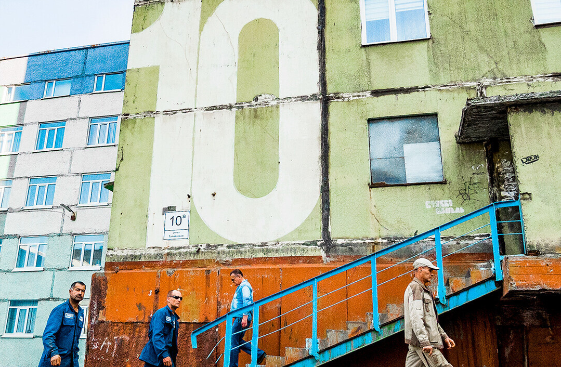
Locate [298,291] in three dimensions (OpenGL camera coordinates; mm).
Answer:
(375, -2204, -10108)

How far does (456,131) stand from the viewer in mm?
10582

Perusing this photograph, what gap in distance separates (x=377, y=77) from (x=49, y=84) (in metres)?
23.5

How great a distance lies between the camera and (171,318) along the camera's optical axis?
677cm

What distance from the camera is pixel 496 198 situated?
9956 millimetres

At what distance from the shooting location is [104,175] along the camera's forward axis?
1021 inches

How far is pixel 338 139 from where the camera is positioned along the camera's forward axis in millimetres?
11194

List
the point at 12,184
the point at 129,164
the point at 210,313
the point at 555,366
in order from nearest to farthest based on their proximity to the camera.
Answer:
1. the point at 555,366
2. the point at 210,313
3. the point at 129,164
4. the point at 12,184

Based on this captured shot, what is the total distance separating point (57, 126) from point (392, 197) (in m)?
22.9

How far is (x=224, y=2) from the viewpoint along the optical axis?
1327cm

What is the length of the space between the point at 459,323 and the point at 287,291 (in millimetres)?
3340

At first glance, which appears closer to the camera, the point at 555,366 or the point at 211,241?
the point at 555,366

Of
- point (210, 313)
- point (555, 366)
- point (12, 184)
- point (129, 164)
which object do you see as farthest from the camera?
point (12, 184)

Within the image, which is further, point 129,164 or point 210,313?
point 129,164

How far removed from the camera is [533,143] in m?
8.71

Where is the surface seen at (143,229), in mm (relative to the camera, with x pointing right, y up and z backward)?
(-3124, -1074, -11621)

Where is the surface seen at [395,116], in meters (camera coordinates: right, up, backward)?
(2.52, 1.44, -11.07)

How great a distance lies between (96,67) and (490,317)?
25523 mm

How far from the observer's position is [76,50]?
29.2 m

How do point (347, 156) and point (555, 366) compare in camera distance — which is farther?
point (347, 156)

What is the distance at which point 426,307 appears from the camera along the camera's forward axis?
5854mm

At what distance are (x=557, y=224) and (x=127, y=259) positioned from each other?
873 centimetres

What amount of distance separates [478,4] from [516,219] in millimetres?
5040
